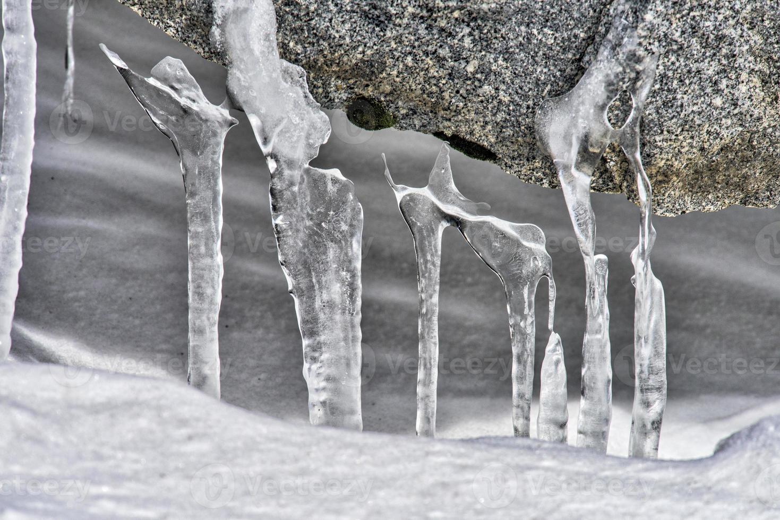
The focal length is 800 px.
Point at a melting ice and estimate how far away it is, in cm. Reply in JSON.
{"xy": [200, 190], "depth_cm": 62.2}
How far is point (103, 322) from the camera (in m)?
0.82
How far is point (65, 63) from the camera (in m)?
0.81
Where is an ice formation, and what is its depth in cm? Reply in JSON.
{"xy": [576, 165], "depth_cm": 61.8}
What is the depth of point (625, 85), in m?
0.60
